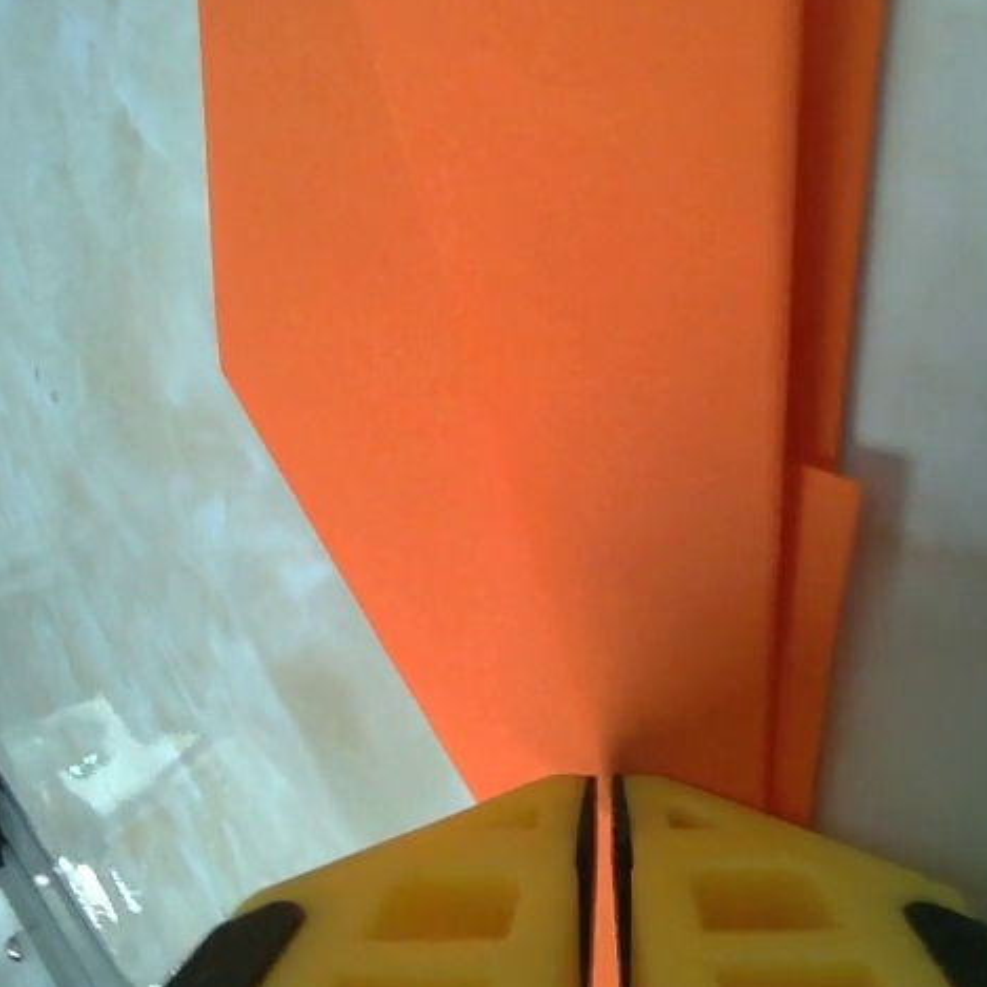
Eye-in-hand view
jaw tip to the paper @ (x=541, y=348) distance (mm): 52
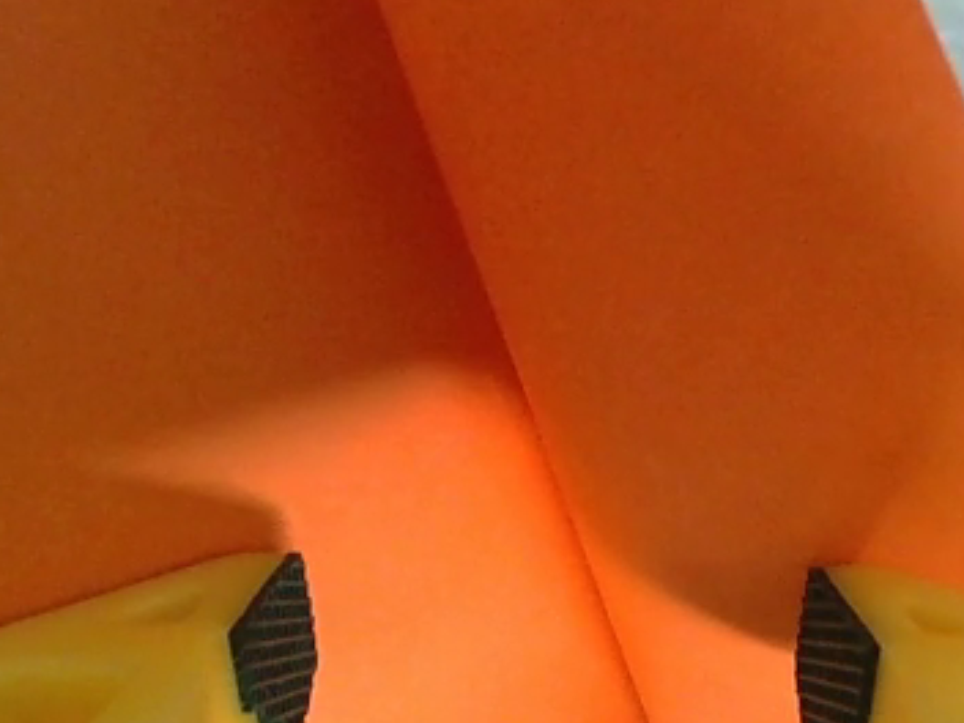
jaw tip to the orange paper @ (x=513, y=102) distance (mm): 45
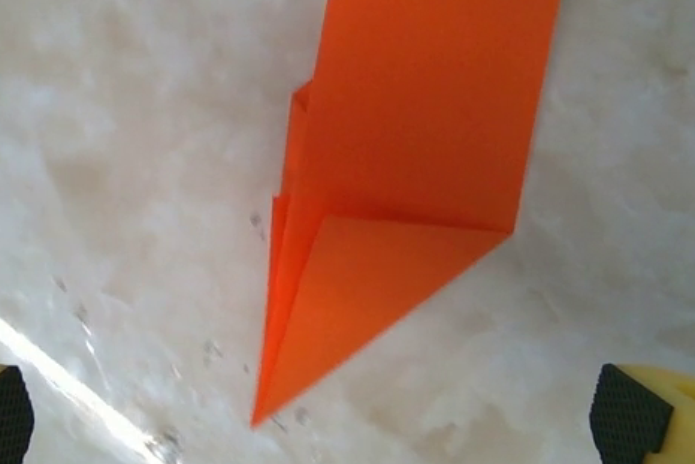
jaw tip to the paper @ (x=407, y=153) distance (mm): 151
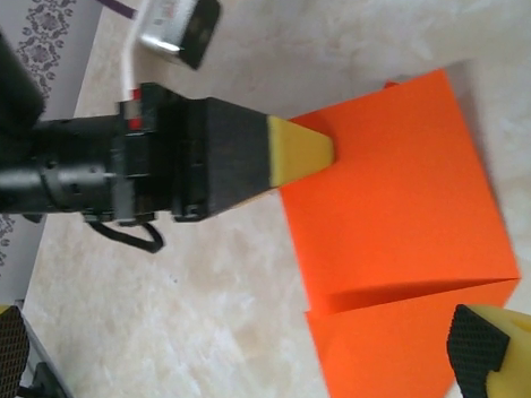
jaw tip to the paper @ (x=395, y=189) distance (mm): 152
